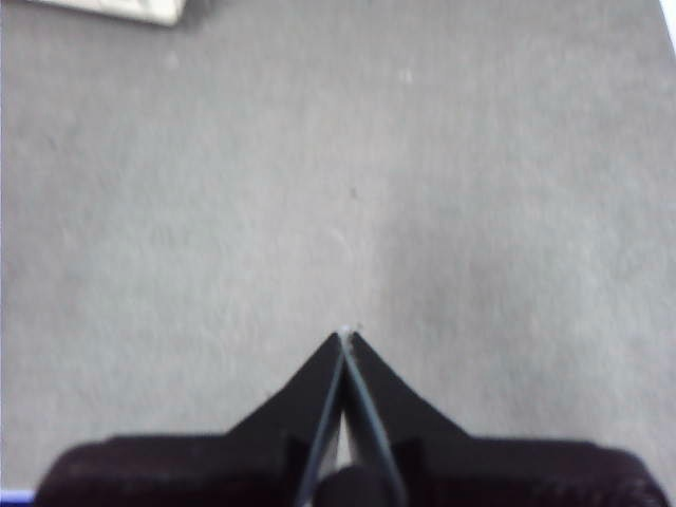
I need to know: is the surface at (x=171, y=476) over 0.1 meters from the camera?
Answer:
no
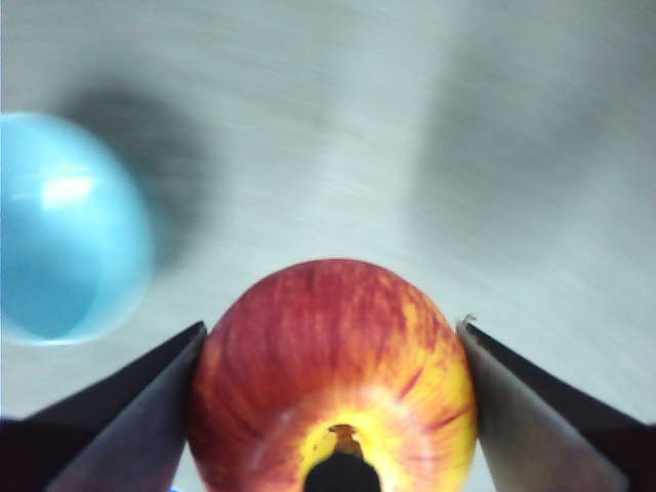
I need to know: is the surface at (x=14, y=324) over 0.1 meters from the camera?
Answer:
yes
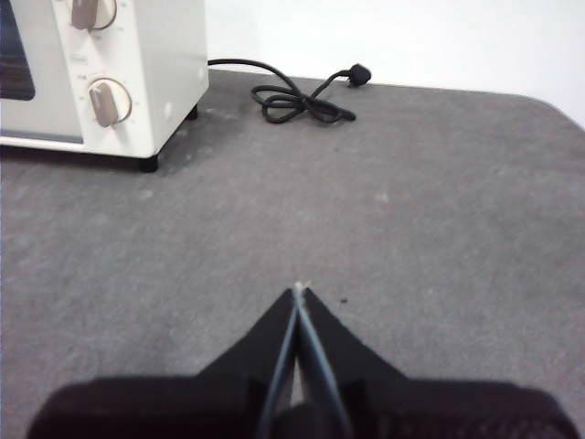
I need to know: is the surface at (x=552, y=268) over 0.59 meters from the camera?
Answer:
no
